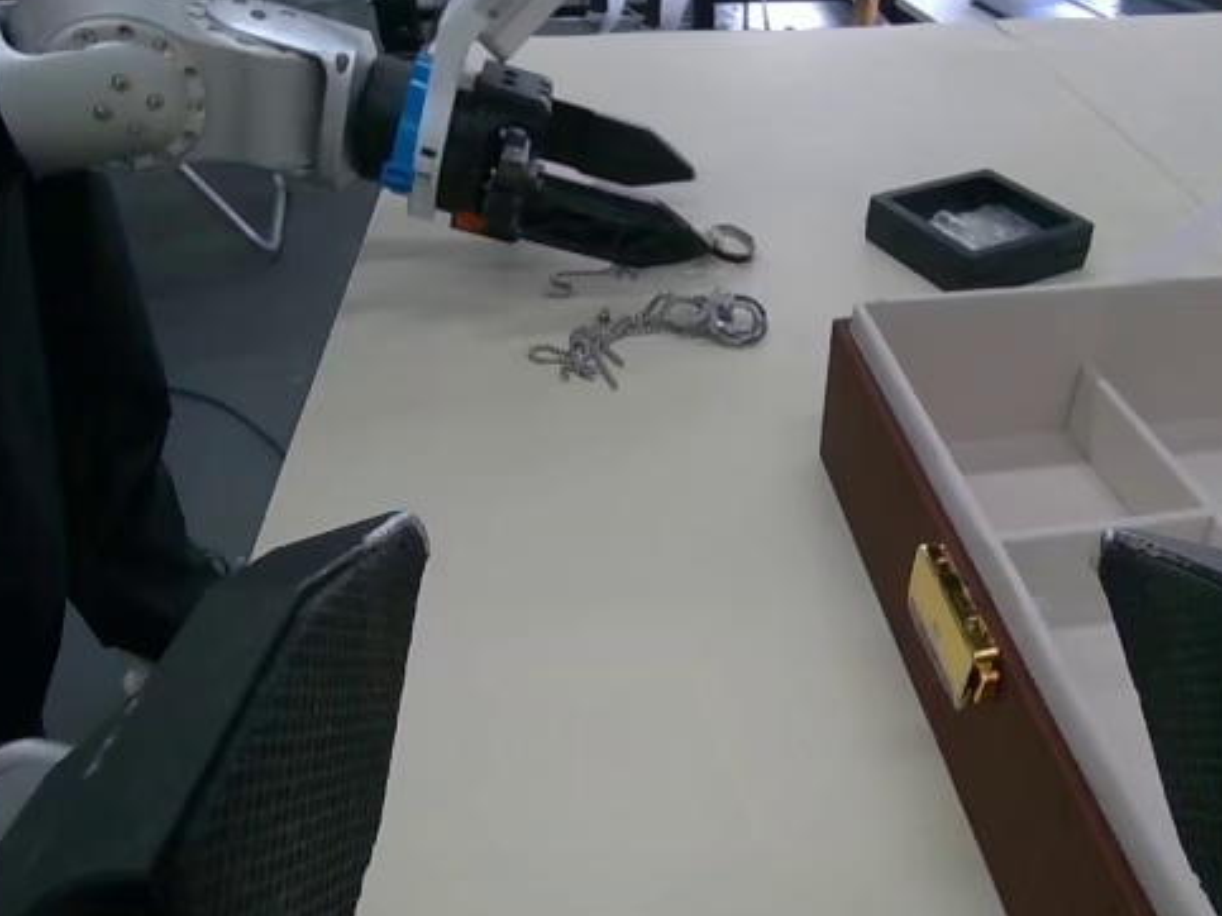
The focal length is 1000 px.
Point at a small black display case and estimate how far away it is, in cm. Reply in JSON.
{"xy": [901, 229], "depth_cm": 41.9}
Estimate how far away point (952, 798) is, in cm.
22.6
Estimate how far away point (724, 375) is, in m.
0.360
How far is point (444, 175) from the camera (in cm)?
37.2
